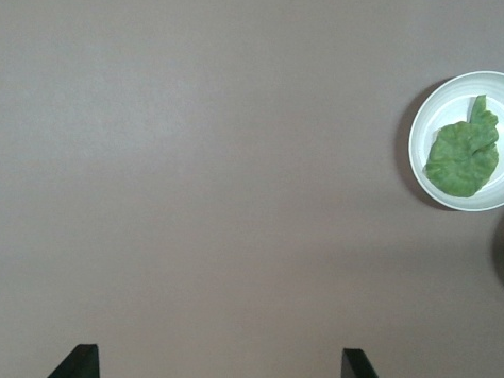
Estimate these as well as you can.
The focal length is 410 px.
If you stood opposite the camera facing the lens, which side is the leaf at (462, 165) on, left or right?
Left

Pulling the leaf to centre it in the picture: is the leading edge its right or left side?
Left

